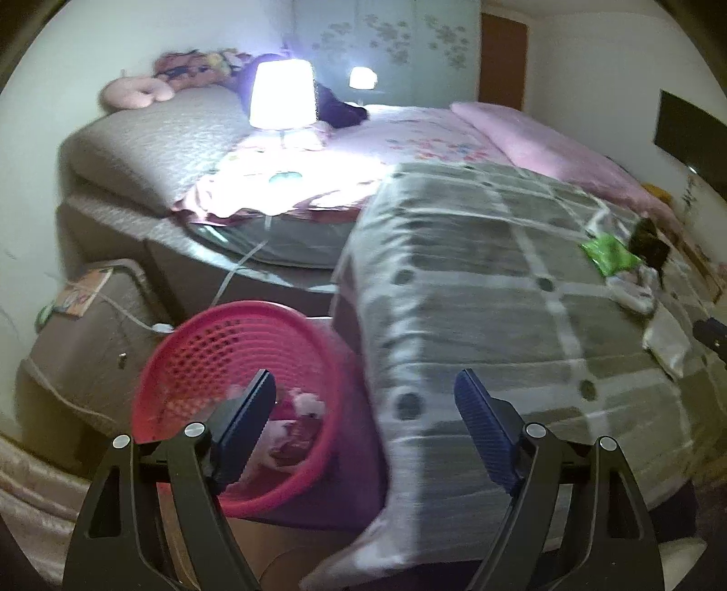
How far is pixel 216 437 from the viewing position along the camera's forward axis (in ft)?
0.224

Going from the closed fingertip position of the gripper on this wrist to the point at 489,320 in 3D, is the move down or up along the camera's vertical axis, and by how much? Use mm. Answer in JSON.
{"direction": "up", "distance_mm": 23}

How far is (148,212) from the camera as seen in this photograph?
617 millimetres

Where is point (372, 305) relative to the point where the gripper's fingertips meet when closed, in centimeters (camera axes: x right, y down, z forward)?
(0.7, -3.3, 7.8)

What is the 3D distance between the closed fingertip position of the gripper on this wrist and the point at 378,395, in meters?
0.039

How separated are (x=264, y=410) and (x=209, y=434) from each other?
30 millimetres

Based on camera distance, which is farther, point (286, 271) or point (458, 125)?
point (458, 125)

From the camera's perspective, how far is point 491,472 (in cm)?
7.0

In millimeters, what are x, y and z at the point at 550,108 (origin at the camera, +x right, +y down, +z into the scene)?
(2399, -2500, 2348)

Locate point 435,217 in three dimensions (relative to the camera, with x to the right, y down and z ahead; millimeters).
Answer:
(70, -83, 259)

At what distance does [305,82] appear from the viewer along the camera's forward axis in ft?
1.705

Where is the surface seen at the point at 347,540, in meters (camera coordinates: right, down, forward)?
(-0.020, 0.288, 0.250)

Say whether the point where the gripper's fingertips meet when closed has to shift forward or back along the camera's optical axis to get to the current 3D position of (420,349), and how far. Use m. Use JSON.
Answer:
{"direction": "forward", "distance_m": 0.030}

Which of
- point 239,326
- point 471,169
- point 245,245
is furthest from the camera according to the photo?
point 245,245

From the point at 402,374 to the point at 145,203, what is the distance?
34.12 inches

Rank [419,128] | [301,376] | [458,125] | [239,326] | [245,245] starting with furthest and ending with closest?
1. [458,125]
2. [419,128]
3. [245,245]
4. [301,376]
5. [239,326]

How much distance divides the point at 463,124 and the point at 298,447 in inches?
66.80

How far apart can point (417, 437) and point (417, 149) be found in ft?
3.306

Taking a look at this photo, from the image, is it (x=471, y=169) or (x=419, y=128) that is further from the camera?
(x=419, y=128)

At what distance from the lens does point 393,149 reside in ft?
2.931

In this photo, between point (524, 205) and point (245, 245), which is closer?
point (524, 205)

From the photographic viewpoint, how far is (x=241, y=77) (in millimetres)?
999

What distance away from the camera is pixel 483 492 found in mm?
103

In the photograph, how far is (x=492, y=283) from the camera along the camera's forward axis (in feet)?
0.656

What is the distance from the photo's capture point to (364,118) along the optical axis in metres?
1.385

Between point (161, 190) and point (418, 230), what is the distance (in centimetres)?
77.4

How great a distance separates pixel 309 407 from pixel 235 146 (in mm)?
1065
